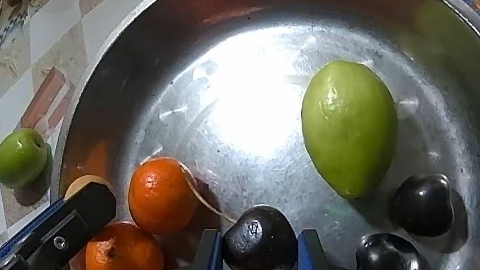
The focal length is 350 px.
To reach the green fruit seen at (349, 121), does the steel bowl seen at (202, 78) need to go left or right, judging by the image?
Answer: right
Hey, in this wrist-cam shot, is the steel bowl seen at (202, 78) down or up from the green fruit seen at (349, 121)?
Answer: up
quick depth q: does the steel bowl seen at (202, 78) need to go farther from the cam or closer to the cam to get to the green fruit seen at (349, 121)?
Answer: closer
